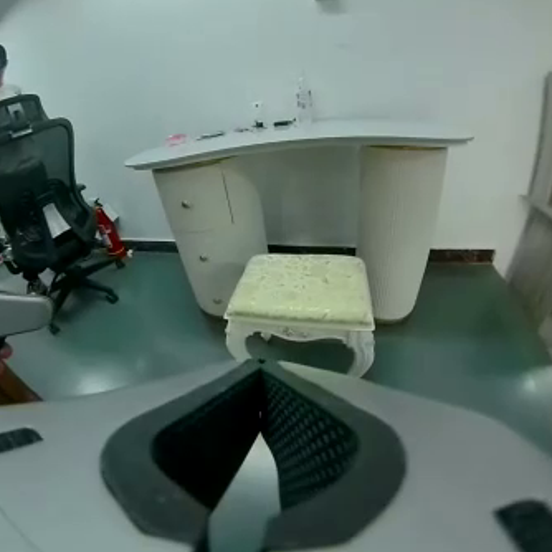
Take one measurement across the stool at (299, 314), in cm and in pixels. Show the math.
True size ≈ 33.8 cm
Opposite edges: (225, 313), (372, 316)
Size in the image = √((372 − 225)² + (316 − 313)²) = 147 px
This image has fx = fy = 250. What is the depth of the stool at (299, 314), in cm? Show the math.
Depth = focal length × true size / size in the image = 250 × 33.8 / 147 = 57.5 cm
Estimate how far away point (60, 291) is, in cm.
123.7
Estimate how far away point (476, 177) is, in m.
0.92
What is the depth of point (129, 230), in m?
1.64
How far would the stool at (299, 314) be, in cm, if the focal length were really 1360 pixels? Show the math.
Depth = focal length × true size / size in the image = 1360 × 33.8 / 147 = 312.7 cm
